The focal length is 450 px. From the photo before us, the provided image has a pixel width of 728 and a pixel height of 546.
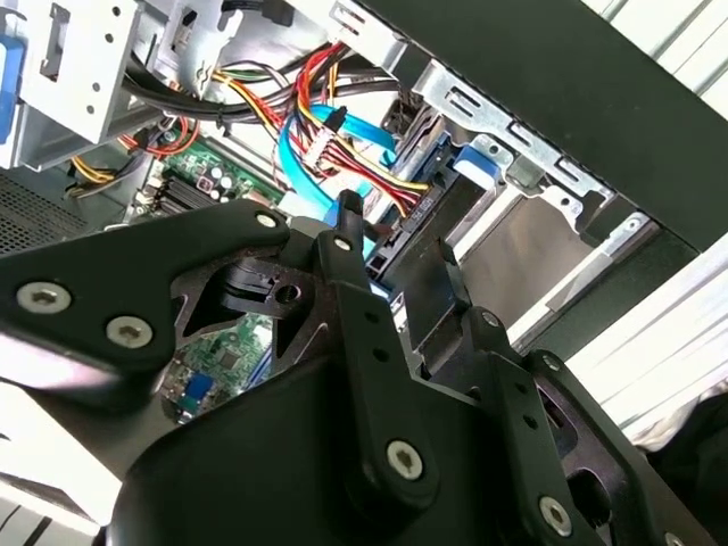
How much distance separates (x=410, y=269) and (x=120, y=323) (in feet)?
0.510

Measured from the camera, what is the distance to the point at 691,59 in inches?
11.24

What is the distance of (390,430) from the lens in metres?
0.068

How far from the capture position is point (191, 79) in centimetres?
27.4

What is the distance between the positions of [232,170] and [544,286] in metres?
0.247

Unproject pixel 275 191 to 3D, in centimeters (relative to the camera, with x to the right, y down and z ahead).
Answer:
(-6.8, -6.2, 35.5)

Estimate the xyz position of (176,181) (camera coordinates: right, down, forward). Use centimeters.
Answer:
(-14.5, -7.0, 35.0)

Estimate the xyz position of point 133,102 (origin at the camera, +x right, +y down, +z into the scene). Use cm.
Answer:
(-14.5, -10.6, 28.2)

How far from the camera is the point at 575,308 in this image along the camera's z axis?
18.5 centimetres

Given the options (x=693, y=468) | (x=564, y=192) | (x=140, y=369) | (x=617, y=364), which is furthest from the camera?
(x=693, y=468)

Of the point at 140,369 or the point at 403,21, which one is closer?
the point at 140,369

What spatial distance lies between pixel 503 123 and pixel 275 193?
0.231 meters

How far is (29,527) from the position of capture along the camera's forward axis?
1156 millimetres

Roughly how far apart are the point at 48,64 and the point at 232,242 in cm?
14.5

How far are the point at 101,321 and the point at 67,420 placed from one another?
0.014m

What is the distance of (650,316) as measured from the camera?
1.255ft

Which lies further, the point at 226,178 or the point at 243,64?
the point at 226,178

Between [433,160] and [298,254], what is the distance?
0.323ft

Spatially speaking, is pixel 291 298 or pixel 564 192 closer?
pixel 291 298

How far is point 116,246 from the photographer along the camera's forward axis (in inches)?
3.09

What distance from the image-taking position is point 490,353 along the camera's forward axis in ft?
0.339

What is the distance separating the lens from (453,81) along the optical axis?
0.500 ft

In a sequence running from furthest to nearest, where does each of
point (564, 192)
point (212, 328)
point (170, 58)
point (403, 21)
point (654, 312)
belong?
point (654, 312), point (170, 58), point (564, 192), point (403, 21), point (212, 328)
